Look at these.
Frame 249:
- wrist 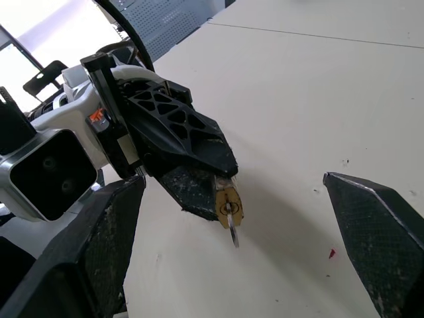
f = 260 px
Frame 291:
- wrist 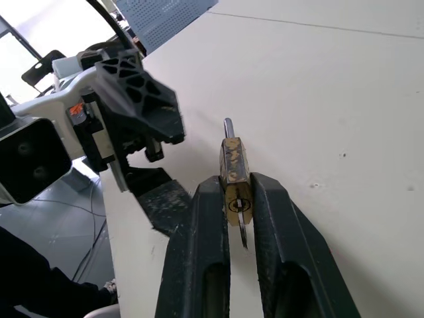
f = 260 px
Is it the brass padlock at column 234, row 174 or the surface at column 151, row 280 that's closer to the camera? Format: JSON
{"result": "brass padlock at column 234, row 174"}
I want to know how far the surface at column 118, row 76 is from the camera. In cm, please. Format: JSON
{"result_cm": 13.7}
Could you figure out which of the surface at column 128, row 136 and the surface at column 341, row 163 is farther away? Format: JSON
{"result": "surface at column 341, row 163"}
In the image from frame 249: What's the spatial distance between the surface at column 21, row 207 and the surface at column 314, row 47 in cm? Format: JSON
{"result_cm": 37.3}
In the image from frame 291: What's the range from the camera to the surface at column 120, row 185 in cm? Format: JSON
{"result_cm": 17.1}
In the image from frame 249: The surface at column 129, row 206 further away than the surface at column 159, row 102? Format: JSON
{"result": false}
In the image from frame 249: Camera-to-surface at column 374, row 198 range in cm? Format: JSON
{"result_cm": 7.1}
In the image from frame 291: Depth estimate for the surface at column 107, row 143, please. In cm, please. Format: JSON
{"result_cm": 15.5}
